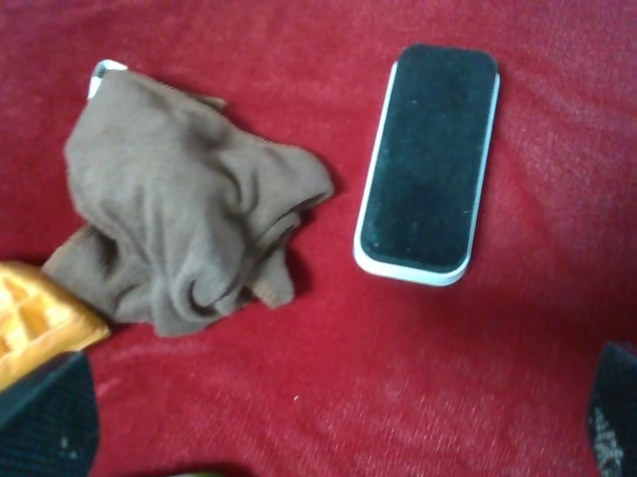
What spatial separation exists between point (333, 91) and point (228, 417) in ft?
0.639

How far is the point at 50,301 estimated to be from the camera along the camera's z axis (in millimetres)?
294

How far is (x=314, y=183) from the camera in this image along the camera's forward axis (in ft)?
1.034

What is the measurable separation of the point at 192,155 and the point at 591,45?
9.16 inches

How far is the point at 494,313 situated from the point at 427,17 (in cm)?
18.6

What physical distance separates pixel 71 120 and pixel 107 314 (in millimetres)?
138

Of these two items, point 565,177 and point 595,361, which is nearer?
point 595,361

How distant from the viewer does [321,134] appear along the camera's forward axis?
35.1 cm

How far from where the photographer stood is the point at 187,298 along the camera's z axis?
278 mm

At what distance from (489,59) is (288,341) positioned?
0.622 feet

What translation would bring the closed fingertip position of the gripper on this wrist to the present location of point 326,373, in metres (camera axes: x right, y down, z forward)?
(-0.002, 0.036, 0.175)

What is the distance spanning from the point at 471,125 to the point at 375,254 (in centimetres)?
8.9

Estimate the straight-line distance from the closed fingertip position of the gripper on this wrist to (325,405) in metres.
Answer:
0.176

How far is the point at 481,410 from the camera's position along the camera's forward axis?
28.7 cm

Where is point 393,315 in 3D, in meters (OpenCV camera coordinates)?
(0.036, 0.039, 0.307)

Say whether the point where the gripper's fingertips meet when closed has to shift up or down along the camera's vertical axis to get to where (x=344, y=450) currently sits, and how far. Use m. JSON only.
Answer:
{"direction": "down", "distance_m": 0.069}

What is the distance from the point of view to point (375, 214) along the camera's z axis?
1.018 ft

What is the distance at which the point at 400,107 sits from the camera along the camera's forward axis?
1.087 ft

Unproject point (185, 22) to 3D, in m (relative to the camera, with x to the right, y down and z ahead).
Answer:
(-0.090, -0.141, 0.397)

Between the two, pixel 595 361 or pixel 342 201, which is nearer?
pixel 595 361

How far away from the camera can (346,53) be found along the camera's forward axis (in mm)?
371

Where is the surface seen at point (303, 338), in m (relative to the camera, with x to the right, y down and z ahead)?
(-0.010, 0.051, 0.307)

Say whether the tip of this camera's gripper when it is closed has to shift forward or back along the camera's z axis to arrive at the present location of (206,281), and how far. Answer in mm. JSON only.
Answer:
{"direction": "forward", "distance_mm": 150}

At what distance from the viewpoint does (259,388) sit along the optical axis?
29.9 centimetres
